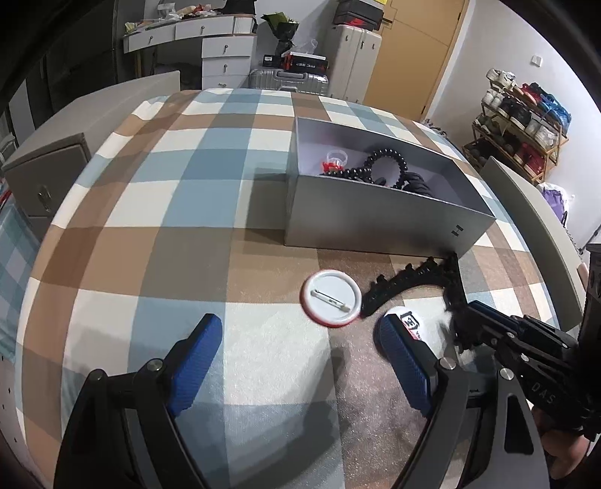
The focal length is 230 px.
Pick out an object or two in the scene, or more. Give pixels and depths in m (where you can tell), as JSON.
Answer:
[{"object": "black lace headband", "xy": [406, 282]}, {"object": "grey open box", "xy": [376, 222], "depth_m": 0.156}, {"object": "white CHINA badge", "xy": [411, 324]}, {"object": "shoe rack", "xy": [526, 120]}, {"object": "grey cabinet", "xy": [45, 181]}]

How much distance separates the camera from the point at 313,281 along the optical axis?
0.16m

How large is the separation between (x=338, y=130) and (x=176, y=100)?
1.199 feet

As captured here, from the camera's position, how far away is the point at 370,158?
20.8 centimetres

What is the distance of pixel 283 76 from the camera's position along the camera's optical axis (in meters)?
1.05

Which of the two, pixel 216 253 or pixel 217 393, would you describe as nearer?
pixel 217 393

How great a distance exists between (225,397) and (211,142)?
0.896 ft

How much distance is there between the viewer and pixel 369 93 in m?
1.74

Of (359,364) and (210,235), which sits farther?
(210,235)

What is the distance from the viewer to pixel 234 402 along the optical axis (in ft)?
0.35

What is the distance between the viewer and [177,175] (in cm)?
20.5

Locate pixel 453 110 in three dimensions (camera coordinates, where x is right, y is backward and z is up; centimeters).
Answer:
(147.6, -153.6, 142.3)

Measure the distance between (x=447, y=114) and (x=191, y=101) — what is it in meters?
2.38

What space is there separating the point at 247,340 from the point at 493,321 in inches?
6.81

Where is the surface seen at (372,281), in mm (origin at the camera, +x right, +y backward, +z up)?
(54, -170, -19)

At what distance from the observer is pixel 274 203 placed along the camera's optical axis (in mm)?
201

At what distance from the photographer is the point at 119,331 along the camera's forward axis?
112 mm

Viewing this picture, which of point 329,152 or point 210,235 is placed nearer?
point 210,235
